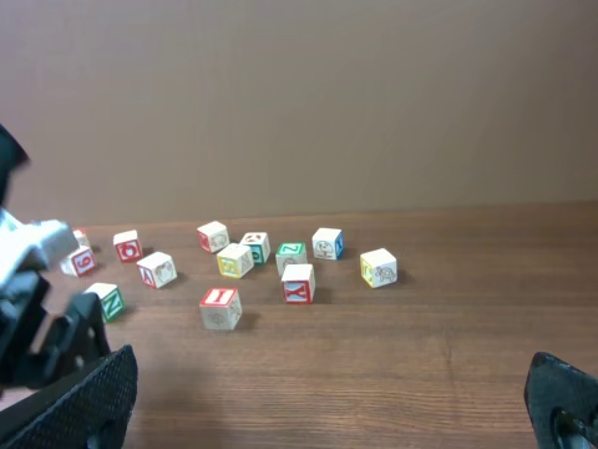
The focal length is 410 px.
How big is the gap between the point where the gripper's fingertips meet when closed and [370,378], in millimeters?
255

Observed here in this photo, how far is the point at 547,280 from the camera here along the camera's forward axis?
41.2cm

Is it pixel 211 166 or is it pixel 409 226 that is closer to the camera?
pixel 409 226

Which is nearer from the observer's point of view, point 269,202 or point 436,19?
point 436,19

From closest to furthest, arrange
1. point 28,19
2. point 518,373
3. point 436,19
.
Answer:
point 518,373
point 436,19
point 28,19

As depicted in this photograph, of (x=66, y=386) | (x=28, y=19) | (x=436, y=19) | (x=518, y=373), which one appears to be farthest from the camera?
(x=28, y=19)

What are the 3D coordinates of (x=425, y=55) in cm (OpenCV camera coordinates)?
(16.9, -22.5, 52.5)

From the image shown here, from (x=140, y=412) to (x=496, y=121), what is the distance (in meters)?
0.545

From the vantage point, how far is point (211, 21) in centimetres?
54.6

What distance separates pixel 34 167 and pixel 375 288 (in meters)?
0.584

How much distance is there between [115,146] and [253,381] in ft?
1.517

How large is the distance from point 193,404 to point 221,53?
445 mm

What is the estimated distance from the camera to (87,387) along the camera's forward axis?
8.0 cm

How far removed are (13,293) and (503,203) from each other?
1.967ft

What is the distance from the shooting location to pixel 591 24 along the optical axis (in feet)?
1.571

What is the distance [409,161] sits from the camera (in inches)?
23.27

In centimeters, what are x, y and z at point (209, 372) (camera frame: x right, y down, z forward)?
(-7.7, 12.9, 35.9)

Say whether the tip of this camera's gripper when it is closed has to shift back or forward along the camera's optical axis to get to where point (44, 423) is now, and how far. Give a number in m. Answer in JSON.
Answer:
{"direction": "back", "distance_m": 0.025}

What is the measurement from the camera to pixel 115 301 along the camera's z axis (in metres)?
0.451

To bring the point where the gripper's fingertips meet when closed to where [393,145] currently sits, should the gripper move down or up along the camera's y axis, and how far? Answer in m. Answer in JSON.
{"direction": "up", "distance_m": 0.150}

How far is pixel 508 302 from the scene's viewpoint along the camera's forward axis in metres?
0.389

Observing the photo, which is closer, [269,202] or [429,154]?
[429,154]

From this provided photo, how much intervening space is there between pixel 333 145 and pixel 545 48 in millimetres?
308

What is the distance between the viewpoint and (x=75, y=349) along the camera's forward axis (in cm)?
26.4

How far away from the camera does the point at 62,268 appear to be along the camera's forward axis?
56.3cm

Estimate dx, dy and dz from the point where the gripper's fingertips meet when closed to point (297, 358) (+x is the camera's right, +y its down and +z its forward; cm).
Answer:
(-0.8, 8.4, 26.5)

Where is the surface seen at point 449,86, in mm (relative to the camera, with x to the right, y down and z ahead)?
(206, -189, 538)
